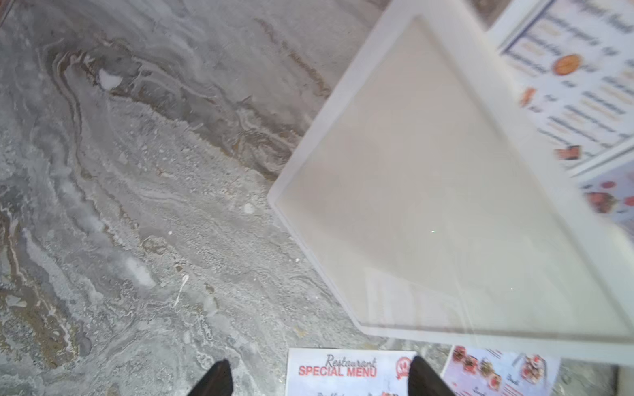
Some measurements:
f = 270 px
<question>Estimate the real-world distance between point <154, 384> and point <48, 265>. Measure in inches.</question>
<answer>Close to 5.3 inches.</answer>
<question>Which one is deeper in the image, point <363, 111> or point <71, 173>?</question>
<answer>That would be point <71, 173>.</answer>
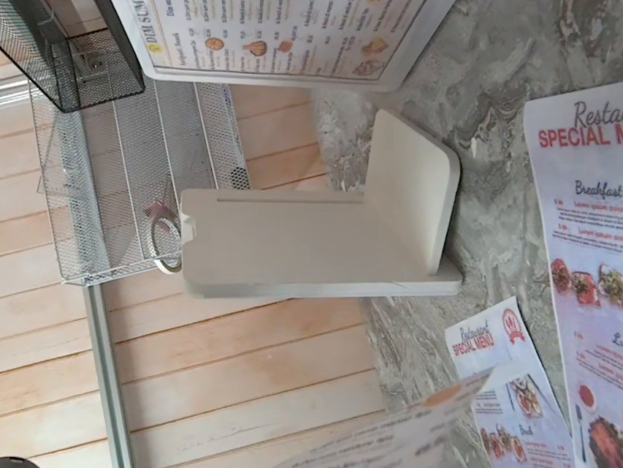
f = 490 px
<question>Estimate the real-world distance between point <142, 439> and point <267, 71>. Measure in inches.</question>
<answer>Close to 25.0 inches.</answer>
<question>Which one is deeper in the image, point <409, 182> or point <142, 439>?</question>
<answer>That would be point <142, 439>.</answer>
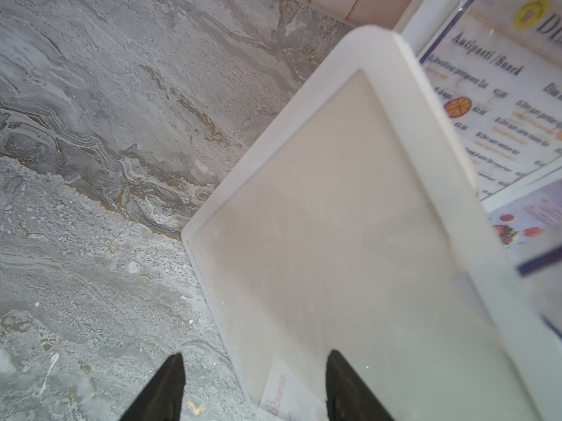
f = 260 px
<question>Estimate the real-world distance between point <61, 104> and point <543, 366>. Measure in inches.</question>
<answer>Close to 13.7 inches.</answer>
<question>Which one is deeper in the image, point <355, 83> or point <467, 59>?</question>
<answer>That would be point <467, 59>.</answer>
